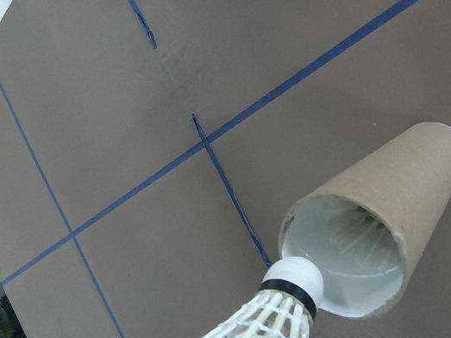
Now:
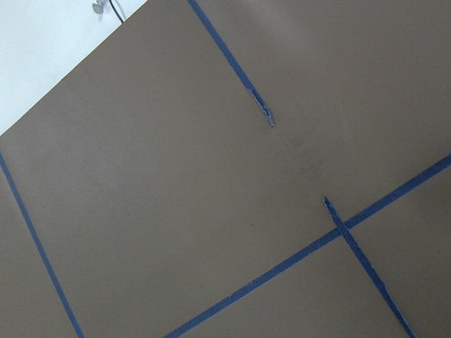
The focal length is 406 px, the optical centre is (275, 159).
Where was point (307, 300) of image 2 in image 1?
[184, 196]
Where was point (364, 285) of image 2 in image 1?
[220, 189]
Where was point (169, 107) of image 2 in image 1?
[85, 25]
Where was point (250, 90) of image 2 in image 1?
[137, 12]
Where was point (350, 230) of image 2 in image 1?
[210, 144]
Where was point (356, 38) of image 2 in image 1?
out of view
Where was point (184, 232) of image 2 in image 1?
[106, 133]
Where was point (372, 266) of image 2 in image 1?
[225, 175]
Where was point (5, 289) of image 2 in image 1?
[12, 164]
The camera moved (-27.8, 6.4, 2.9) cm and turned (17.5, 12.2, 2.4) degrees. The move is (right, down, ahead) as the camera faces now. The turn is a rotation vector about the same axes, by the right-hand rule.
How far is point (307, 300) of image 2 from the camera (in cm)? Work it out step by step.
In image 1: (184, 196)
Lens distortion: small
Corrected for the turn = (184, 196) rotated by (-17.5, -12.2, -2.4) degrees = (79, 345)
Parallax in x = 79 − 307 = -228 px
Pixels from centre = 79 − 275 = -196 px
Depth = (focal length × move right − pixels from centre × move ahead) ÷ parallax = (406 × (-27.8) − (-196) × 2.9) ÷ (-228) = (-11286.8 − (-568.4)) ÷ (-228) = -10718.4 ÷ (-228) = 47.0 cm
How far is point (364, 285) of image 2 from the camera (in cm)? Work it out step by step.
In image 1: (220, 189)
Lens distortion: small
Corrected for the turn = (220, 189) rotated by (-17.5, -12.2, -2.4) degrees = (124, 332)
Parallax in x = 124 − 364 = -240 px
Pixels from centre = 124 − 275 = -151 px
Depth = (focal length × move right − pixels from centre × move ahead) ÷ parallax = (406 × (-27.8) − (-151) × 2.9) ÷ (-240) = (-11286.8 − (-437.9)) ÷ (-240) = -10848.9 ÷ (-240) = 45.2 cm
